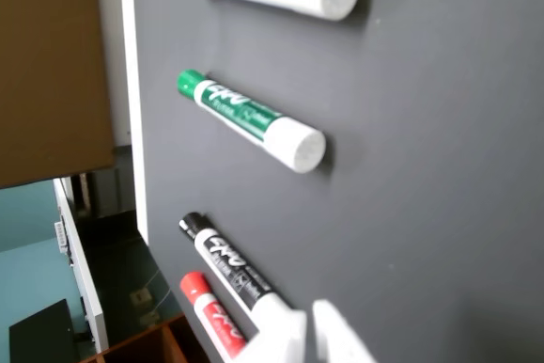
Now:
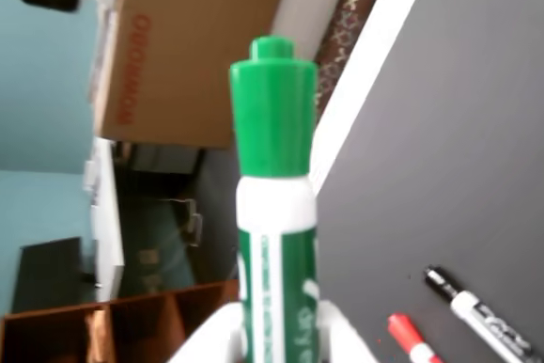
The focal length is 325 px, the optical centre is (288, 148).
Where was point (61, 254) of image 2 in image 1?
[50, 322]
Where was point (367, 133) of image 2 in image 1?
[144, 104]
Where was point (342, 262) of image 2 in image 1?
[167, 240]
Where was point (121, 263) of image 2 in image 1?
[101, 312]
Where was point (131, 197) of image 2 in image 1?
[108, 244]
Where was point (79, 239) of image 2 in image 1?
[65, 301]
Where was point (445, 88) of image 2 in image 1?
[158, 34]
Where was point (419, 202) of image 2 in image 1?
[177, 156]
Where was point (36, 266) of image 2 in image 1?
[26, 341]
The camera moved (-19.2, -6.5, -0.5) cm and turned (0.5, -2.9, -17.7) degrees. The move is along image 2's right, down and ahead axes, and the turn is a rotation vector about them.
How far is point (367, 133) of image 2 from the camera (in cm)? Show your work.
In image 1: (144, 104)
Lens distortion: small
With the camera's turn undone = (144, 104) rotated by (-0.5, 2.9, 17.7) degrees = (182, 69)
Disparity in x = 182 − 367 = -185 px
Pixels from centre = 182 − 288 = -106 px
Depth = (focal length × move right − pixels from centre × move ahead) ÷ disparity = (325 × (-19.2) − (-106) × (-0.5)) ÷ (-185) = (-6240 − 53) ÷ (-185) = -6293 ÷ (-185) = 34.0 cm
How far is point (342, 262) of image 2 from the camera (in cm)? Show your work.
In image 1: (167, 240)
Lens distortion: small
With the camera's turn undone = (167, 240) rotated by (-0.5, 2.9, 17.7) degrees = (163, 203)
Disparity in x = 163 − 342 = -179 px
Pixels from centre = 163 − 288 = -125 px
Depth = (focal length × move right − pixels from centre × move ahead) ÷ disparity = (325 × (-19.2) − (-125) × (-0.5)) ÷ (-179) = (-6240 − 62.5) ÷ (-179) = -6302.5 ÷ (-179) = 35.2 cm
